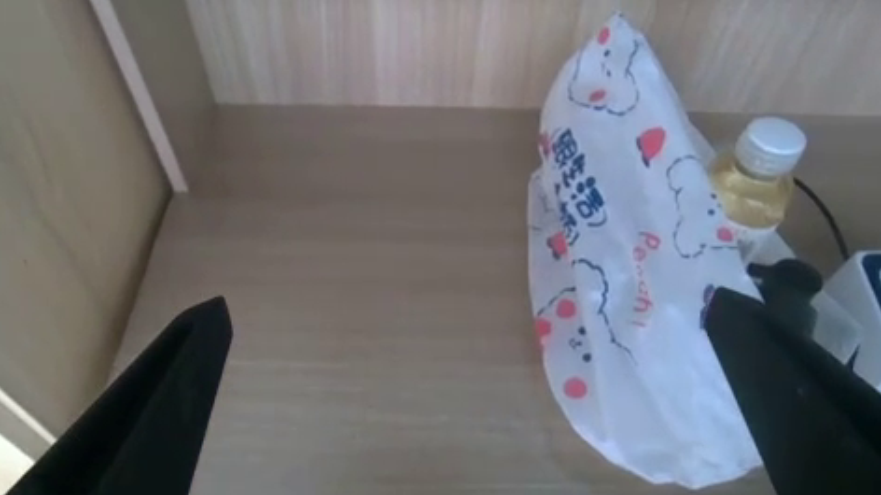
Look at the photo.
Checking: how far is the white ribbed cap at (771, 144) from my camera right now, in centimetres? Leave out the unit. 40.1
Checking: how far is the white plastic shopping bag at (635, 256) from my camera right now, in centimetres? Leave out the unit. 43.0
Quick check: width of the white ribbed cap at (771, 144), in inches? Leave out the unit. 1.5
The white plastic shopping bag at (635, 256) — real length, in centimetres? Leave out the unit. 35.6
